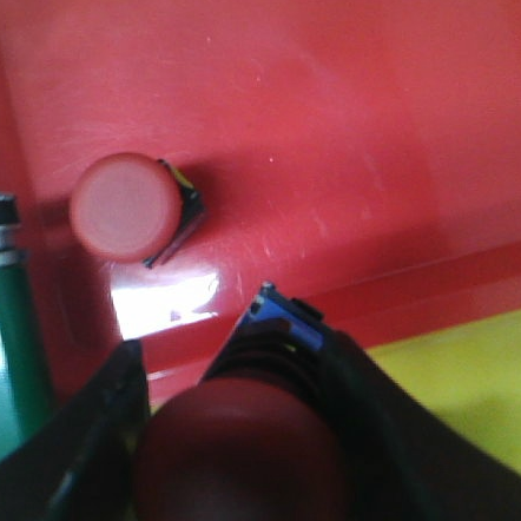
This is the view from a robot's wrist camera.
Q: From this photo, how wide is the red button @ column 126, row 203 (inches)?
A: 1.5
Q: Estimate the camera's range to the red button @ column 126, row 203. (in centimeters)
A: 19.9
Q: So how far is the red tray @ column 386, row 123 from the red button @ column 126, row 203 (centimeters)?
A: 13.5
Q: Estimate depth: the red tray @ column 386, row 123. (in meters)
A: 0.270
